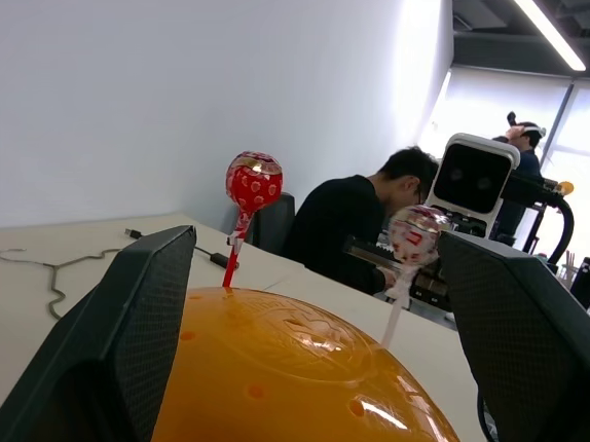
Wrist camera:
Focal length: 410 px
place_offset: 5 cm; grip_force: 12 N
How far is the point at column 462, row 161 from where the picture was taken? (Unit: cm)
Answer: 26 centimetres.
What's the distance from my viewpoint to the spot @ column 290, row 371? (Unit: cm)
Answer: 12 centimetres or so.
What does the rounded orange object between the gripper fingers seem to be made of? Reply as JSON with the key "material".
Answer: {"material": "plastic"}
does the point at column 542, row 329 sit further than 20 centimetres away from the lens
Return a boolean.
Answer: False
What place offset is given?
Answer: The place offset is 5 cm.
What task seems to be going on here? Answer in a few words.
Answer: Handling lollipops at an orange holder
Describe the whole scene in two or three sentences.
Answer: Two dark gripper fingers frame a shiny orange dome on a pale table, with a red-wrapped lollipop standing in the dome and a paler pink one near the right finger. Cables lie on the table to the left, and a robot arm with a white camera-like unit is on the right. Behind the table a person in black leans forward with their head down, and another person stands near the bright windows.
